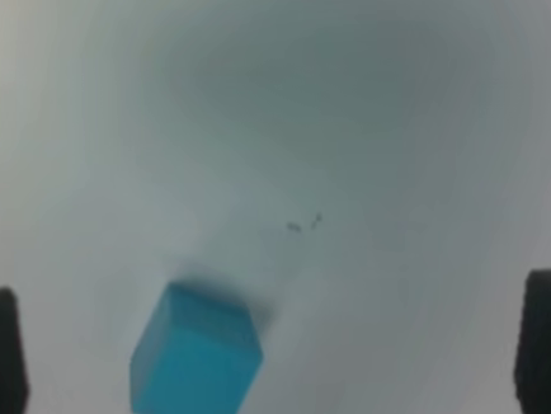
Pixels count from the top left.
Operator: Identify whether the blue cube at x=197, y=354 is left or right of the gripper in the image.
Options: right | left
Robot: left
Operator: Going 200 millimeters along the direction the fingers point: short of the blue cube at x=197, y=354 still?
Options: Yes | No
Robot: No
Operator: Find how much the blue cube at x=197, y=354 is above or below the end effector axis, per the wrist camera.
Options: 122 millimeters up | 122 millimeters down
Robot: 122 millimeters down
